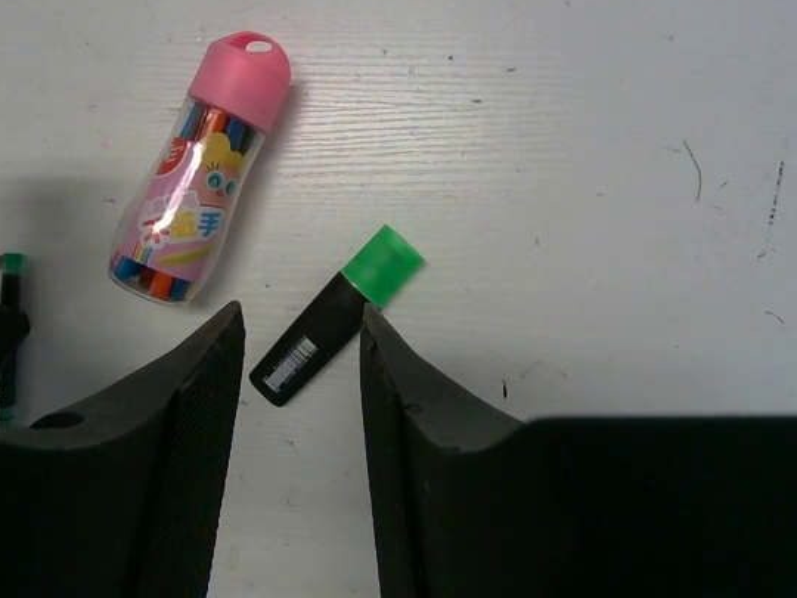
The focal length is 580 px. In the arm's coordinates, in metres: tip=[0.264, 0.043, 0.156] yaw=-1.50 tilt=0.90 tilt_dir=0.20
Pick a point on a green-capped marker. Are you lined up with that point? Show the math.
Green-capped marker: at (388, 262)
Where the gripper would land, going straight down: (355, 287)
Error right in the image ≈ 0.016 m
Error up in the image ≈ 0.012 m
Image right, in the arm's axes = (cos(yaw), sin(yaw)) = (cos(-1.50), sin(-1.50)) = (0.071, -0.997)
Image up, in the arm's axes = (-sin(yaw), cos(yaw)) = (0.997, 0.071)
Move = error right × image right + error up × image up = 0.016 × (0.071, -0.997) + 0.012 × (0.997, 0.071) = (0.013, -0.015) m
New position = tip + move = (0.264, 0.043) + (0.013, -0.015) = (0.277, 0.028) m
Length of the move = √(0.013² + (-0.015)²) = 0.01985 m
Lined up (within 0.02 m)? 0.01985 < 0.02, so yes
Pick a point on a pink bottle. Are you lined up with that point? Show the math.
Pink bottle: at (171, 229)
Where the gripper would land, going straight down: (355, 287)
Error right in the image ≈ -0.081 m
Error up in the image ≈ 0.027 m
Image right, in the arm's axes = (cos(yaw), sin(yaw)) = (cos(-1.50), sin(-1.50)) = (0.071, -0.997)
Image up, in the arm's axes = (-sin(yaw), cos(yaw)) = (0.997, 0.071)
Move = error right × image right + error up × image up = -0.081 × (0.071, -0.997) + 0.027 × (0.997, 0.071) = (0.021, 0.083) m
New position = tip + move = (0.264, 0.043) + (0.021, 0.083) = (0.285, 0.126) m
Length of the move = √(0.021² + 0.083²) = 0.086 m
Lined up (within 0.02 m)? 0.086 ≥ 0.02, so no
